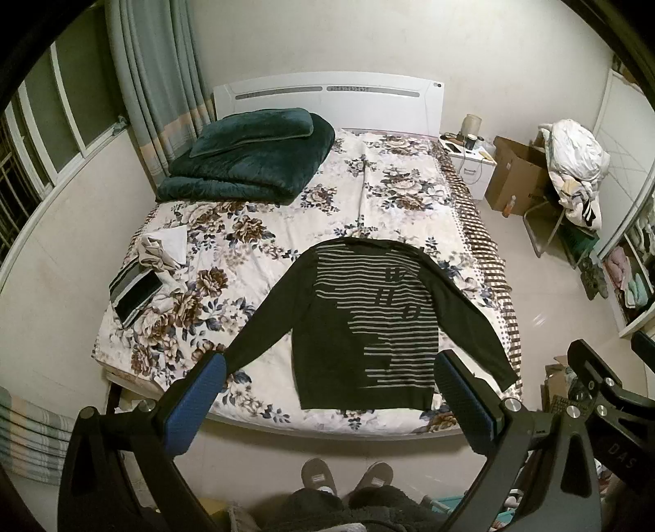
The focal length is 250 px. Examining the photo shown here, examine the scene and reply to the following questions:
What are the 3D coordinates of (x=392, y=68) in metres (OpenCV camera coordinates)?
(0.409, -1.492, 1.315)

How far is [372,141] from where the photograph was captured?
1.454 m

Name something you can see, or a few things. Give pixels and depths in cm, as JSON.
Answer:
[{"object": "dark long-sleeved sweater", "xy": [361, 327], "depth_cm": 72.2}, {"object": "folded green blanket", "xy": [245, 159], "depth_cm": 101.3}, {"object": "floral bed", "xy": [287, 213], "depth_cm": 101.7}]

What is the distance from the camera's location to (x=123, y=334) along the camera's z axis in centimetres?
65.5

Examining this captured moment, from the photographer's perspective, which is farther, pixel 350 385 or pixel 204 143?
pixel 204 143

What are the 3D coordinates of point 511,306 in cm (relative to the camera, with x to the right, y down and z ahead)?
(64.7, 11.1, 75.9)

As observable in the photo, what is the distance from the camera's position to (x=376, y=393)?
61.4cm

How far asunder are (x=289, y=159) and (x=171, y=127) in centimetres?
95.6

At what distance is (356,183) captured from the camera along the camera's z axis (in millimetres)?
1149

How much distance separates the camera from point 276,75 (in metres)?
1.353

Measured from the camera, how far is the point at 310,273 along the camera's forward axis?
832mm

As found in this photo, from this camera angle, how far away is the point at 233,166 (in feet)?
3.312

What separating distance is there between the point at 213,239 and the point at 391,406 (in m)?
0.876

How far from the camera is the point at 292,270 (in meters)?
0.838

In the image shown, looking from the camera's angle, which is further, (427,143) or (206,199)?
(427,143)

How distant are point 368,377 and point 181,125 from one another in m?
1.830

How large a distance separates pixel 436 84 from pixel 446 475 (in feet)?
7.802

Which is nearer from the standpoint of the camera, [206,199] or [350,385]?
[350,385]
